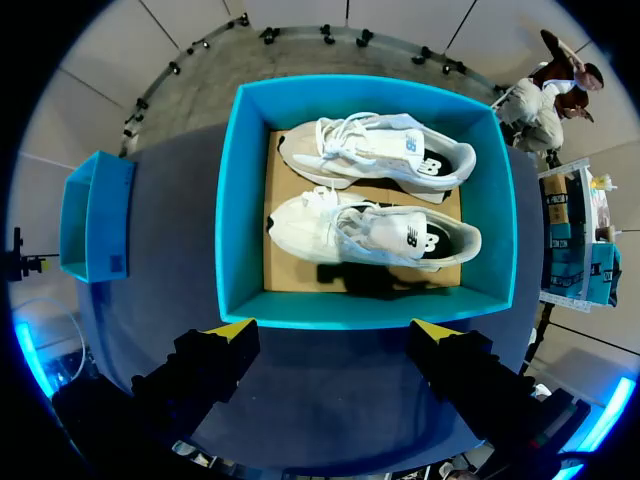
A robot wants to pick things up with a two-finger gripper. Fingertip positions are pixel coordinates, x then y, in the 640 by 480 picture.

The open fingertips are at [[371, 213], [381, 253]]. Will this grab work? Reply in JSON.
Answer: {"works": false, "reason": "too_narrow"}

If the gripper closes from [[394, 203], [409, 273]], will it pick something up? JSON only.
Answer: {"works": true}

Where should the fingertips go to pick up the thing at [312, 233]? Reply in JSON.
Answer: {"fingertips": [[365, 268], [376, 197]]}

